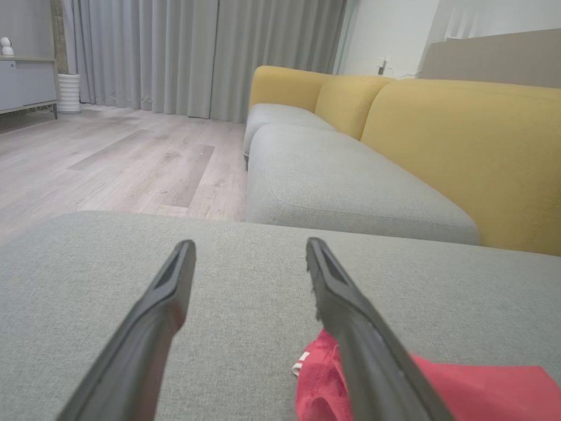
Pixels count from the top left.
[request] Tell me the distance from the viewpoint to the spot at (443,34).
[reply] 171.2 cm.
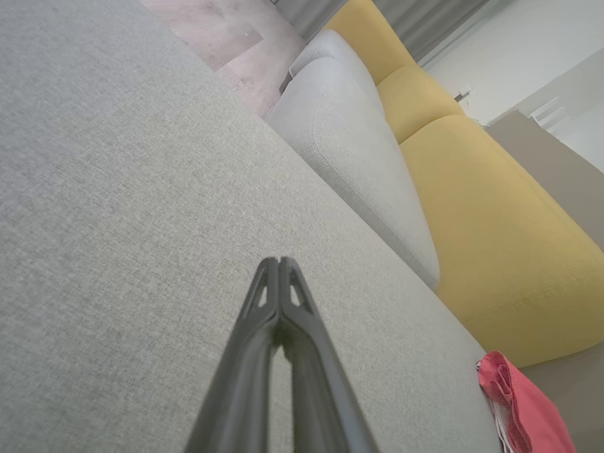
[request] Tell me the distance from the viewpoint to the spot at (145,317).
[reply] 14.7 cm.
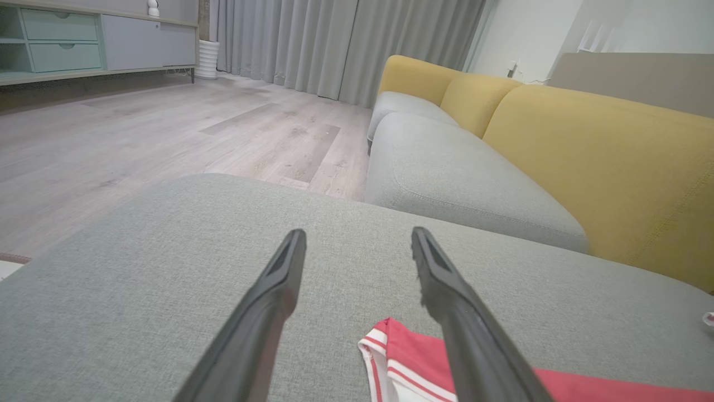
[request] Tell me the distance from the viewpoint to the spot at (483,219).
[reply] 66.3 cm.
